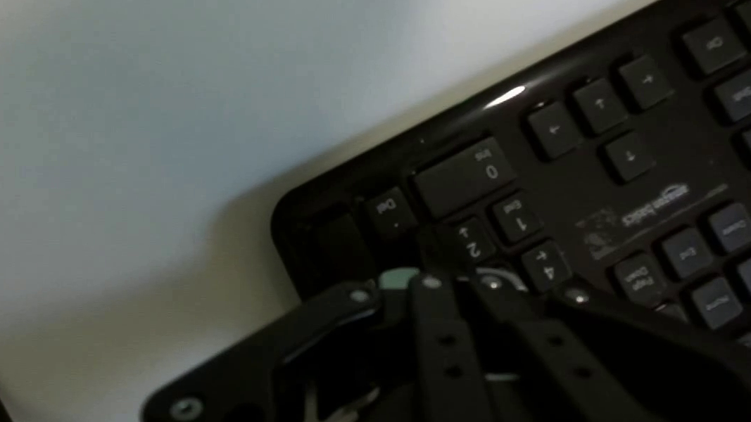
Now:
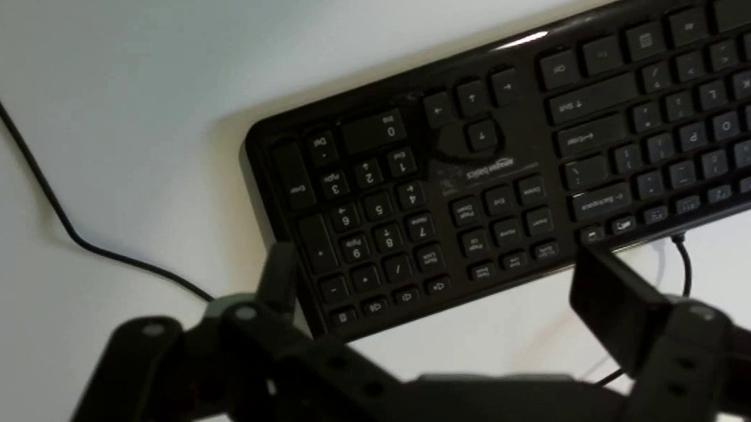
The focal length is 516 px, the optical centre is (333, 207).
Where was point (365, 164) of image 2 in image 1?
[463, 229]
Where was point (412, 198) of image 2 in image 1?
[548, 271]
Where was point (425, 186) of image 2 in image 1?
[564, 247]
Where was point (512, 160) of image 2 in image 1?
[685, 187]
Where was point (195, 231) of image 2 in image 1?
hidden
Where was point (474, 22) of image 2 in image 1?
[566, 14]
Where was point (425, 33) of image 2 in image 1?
[502, 38]
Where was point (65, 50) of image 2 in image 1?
out of view
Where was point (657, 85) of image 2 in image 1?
out of view
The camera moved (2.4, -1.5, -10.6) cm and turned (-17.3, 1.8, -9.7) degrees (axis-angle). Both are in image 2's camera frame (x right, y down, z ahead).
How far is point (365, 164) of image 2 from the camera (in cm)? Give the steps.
Match in image 1: (463, 229)
Lens distortion: small
Without the rotation = (463, 229) rotated by (17.3, -1.8, 9.7) degrees = (457, 92)
Disparity in x = 457 − 365 = 92 px
Pixels from centre = 457 − 333 = 124 px
Depth = (focal length × move right − pixels from centre × move ahead) ÷ disparity = (516 × 2.4 − 124 × (-10.6)) ÷ 92 = (1238.4 − (-1314.4)) ÷ 92 = 2552.8 ÷ 92 = 27.7 cm
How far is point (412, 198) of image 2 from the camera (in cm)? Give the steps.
Match in image 1: (548, 271)
Lens distortion: small
Without the rotation = (548, 271) rotated by (17.3, -1.8, 9.7) degrees = (528, 149)
Disparity in x = 528 − 412 = 116 px
Pixels from centre = 528 − 333 = 195 px
Depth = (focal length × move right − pixels from centre × move ahead) ÷ disparity = (516 × 2.4 − 195 × (-10.6)) ÷ 116 = (1238.4 − (-2067)) ÷ 116 = 3305.4 ÷ 116 = 28.5 cm
